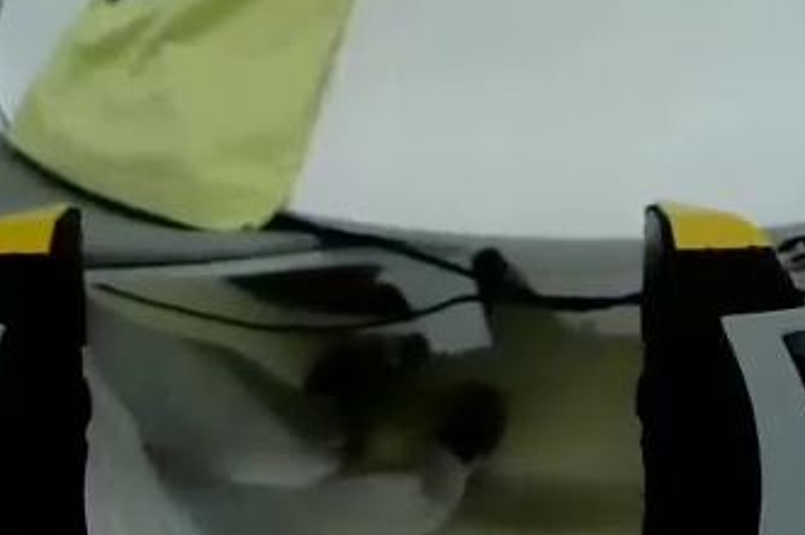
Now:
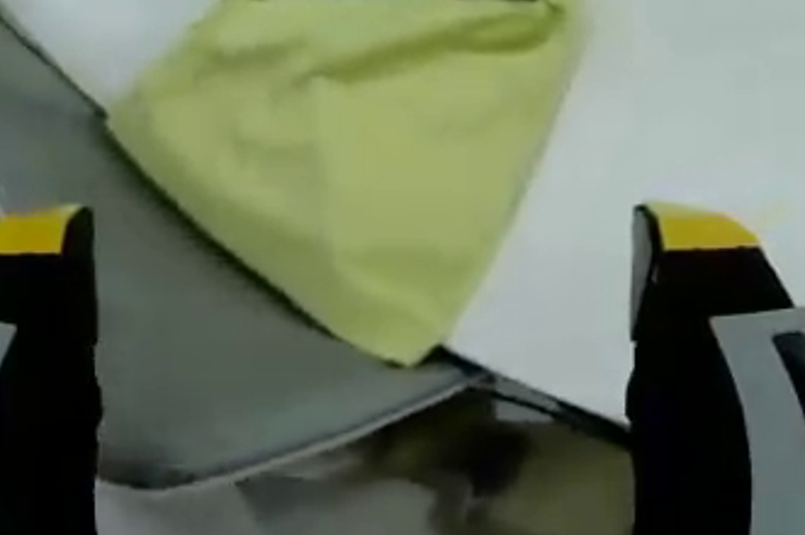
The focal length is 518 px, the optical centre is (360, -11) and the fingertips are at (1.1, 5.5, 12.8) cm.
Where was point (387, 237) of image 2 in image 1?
[226, 136]
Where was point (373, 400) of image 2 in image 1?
[224, 251]
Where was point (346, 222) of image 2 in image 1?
[197, 140]
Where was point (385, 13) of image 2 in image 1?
out of view
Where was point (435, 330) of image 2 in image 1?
[275, 197]
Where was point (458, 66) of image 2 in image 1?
[269, 1]
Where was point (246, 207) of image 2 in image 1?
[121, 156]
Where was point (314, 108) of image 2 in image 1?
[164, 64]
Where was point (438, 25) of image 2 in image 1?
out of view
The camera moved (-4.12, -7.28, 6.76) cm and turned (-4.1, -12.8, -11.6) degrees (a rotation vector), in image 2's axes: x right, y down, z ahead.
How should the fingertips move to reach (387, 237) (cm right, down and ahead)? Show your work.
Same point in image 1: (226, 136)
Lens distortion: too large to triangulate
Estimated depth ≈ 24.5 cm
Right of the camera ≈ 1.4 cm
Down from the camera ≈ 12.8 cm
From the fingertips = (right, down, depth) - fingertips = (1.4, 12.8, 24.5) - (1.1, 5.5, 12.8) = (0.3, 7.3, 11.7) cm
Is that point where the fingertips would close? no
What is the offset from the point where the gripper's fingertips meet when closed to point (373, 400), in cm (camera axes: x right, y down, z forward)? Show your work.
Same point in image 1: (224, 251)
Lens distortion: too large to triangulate
Estimated depth ≈ 16.4 cm
Right of the camera ≈ 0.5 cm
Down from the camera ≈ 17.0 cm
From the fingertips = (right, down, depth) - fingertips = (0.5, 17.0, 16.4) - (1.1, 5.5, 12.8) = (-0.6, 11.5, 3.6) cm
Is that point where the fingertips would close? no
